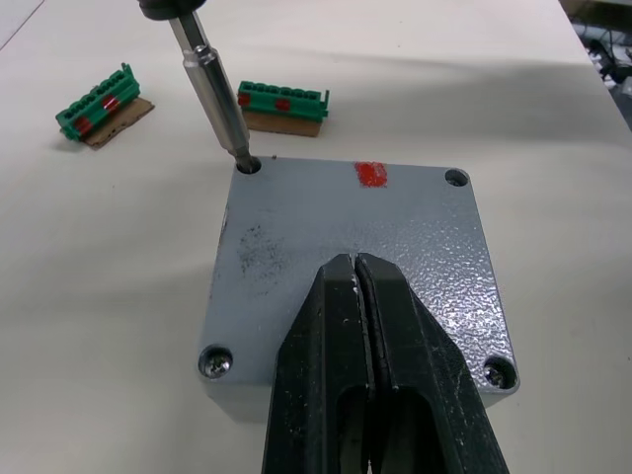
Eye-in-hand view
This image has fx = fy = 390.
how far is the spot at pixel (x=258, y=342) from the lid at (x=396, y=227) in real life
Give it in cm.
about 4.9 cm
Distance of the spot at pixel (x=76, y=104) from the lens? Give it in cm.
about 18.1 cm
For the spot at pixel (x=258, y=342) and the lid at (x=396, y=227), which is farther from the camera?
the lid at (x=396, y=227)
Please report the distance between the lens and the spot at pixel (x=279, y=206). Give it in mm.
about 109 mm
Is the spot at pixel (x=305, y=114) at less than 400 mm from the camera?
yep
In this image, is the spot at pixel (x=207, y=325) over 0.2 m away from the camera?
nope
